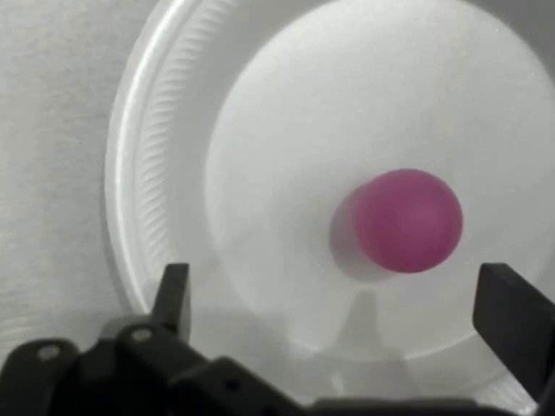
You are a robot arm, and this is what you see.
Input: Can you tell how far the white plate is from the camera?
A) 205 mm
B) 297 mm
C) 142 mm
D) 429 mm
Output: A
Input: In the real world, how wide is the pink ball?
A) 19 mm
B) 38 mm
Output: B
